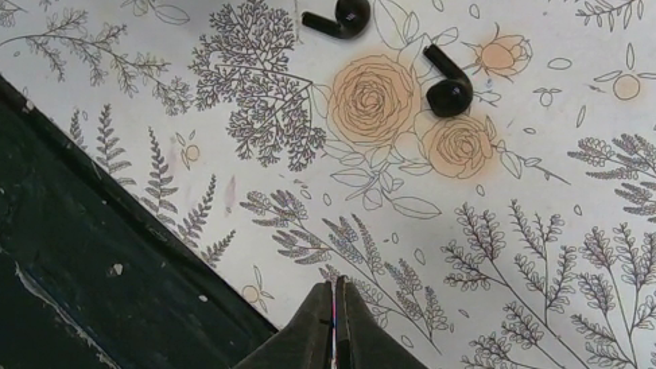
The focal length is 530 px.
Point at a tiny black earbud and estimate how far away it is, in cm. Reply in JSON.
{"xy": [352, 8], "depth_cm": 21.8}
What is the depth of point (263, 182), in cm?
24.4
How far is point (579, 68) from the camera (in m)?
0.201
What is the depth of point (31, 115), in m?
0.288
